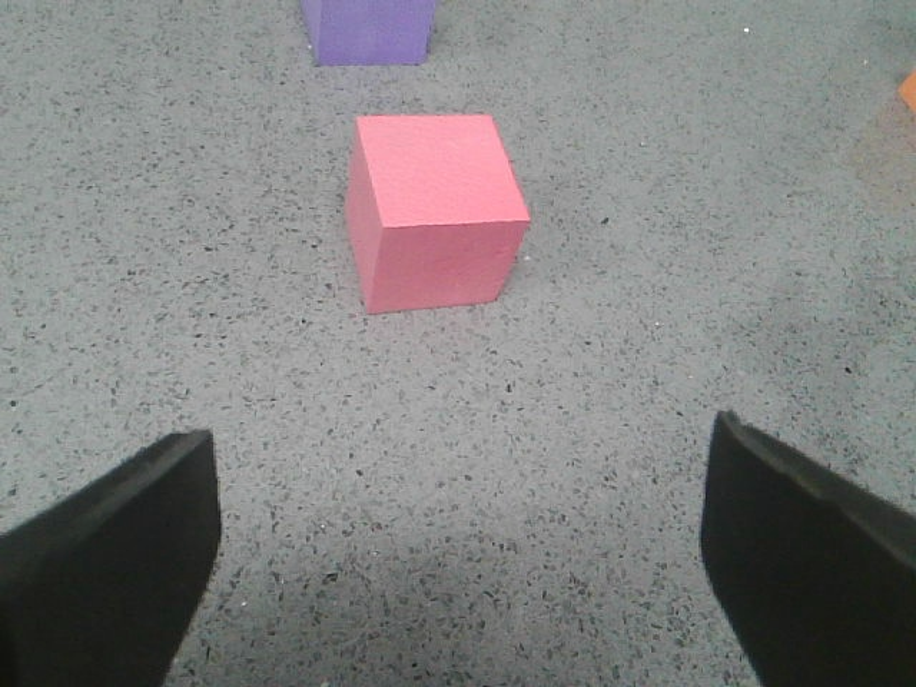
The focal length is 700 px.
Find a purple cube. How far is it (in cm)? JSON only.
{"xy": [367, 30], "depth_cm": 37.5}
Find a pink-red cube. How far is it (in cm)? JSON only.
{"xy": [434, 208], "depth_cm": 26.7}
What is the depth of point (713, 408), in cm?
30.9
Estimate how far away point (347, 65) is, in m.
0.39
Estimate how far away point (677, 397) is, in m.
0.31
